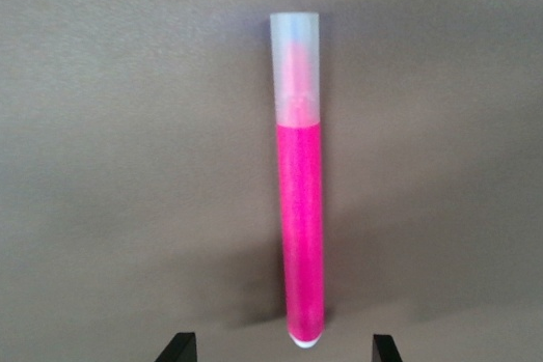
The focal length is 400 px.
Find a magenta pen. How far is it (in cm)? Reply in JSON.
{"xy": [294, 30], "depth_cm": 12.8}
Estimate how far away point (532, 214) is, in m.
0.164
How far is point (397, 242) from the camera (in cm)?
16.8
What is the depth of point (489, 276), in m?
0.175
